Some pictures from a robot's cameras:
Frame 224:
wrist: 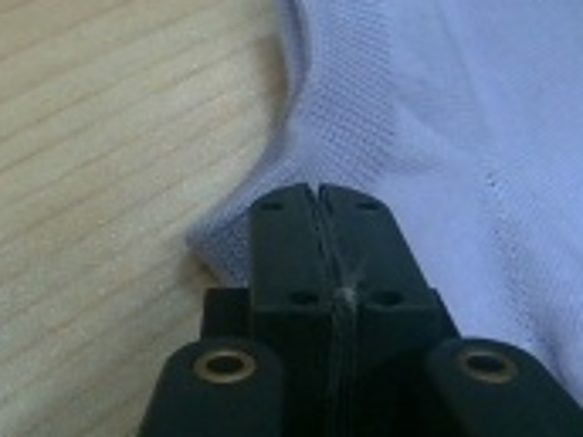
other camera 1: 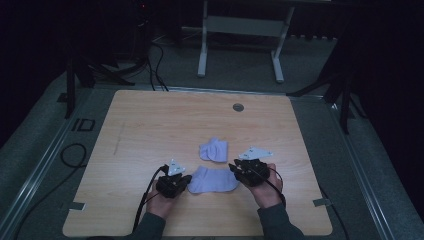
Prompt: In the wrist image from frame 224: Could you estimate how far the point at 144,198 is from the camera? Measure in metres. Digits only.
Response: 0.117

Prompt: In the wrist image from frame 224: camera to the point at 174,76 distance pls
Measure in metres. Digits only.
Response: 0.129

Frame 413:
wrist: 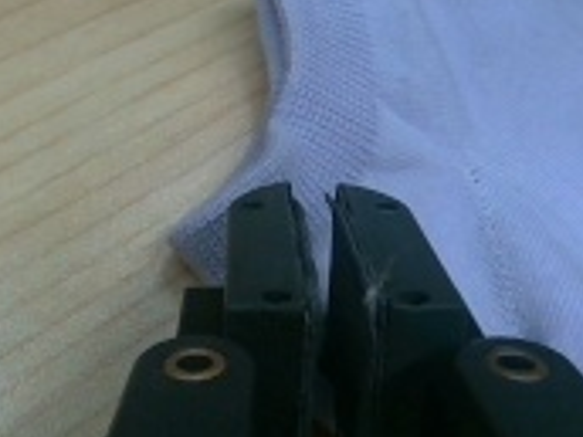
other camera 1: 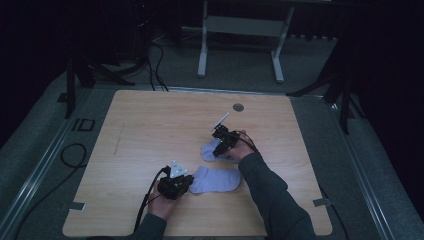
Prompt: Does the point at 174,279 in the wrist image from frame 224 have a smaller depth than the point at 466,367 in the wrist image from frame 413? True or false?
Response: false

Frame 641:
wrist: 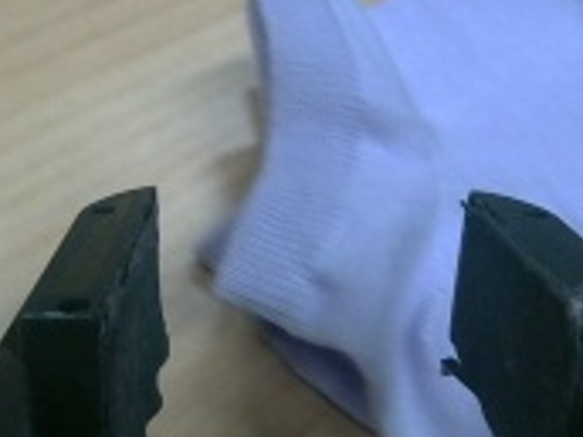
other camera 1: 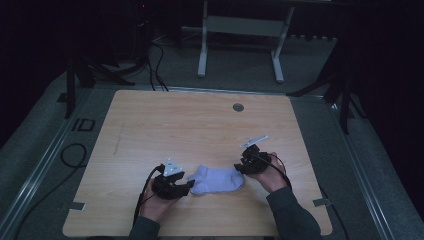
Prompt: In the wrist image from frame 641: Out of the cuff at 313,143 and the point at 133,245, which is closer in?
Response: point at 133,245

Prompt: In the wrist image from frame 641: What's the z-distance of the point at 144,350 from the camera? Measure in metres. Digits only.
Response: 0.089

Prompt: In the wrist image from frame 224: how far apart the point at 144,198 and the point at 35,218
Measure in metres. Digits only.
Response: 0.017

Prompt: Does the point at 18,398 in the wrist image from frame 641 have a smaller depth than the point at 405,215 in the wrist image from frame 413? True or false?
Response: true

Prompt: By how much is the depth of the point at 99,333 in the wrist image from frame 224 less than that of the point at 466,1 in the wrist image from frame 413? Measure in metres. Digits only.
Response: 0.045

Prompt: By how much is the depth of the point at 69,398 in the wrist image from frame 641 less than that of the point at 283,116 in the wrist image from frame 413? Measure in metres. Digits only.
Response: 0.032

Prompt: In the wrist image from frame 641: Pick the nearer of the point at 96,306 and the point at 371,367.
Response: point at 96,306

